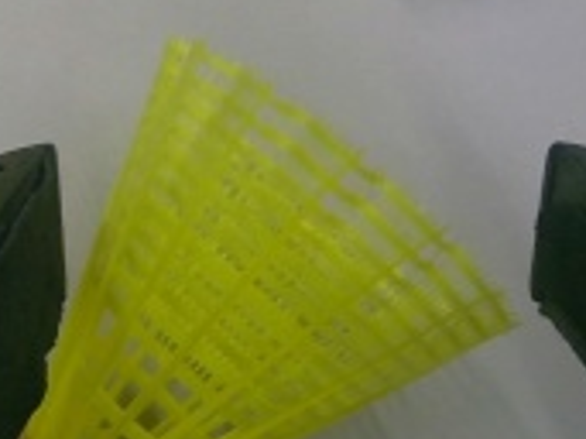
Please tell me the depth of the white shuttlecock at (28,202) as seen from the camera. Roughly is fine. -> I don't see any white shuttlecock in this image.
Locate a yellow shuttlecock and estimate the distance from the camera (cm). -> (248,300), 9 centimeters
